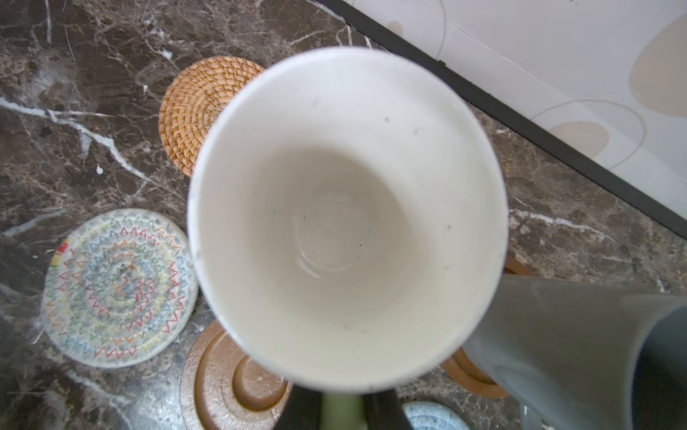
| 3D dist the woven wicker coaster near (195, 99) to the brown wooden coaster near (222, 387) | 0.213 m |
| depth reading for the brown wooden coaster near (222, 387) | 0.177 m |
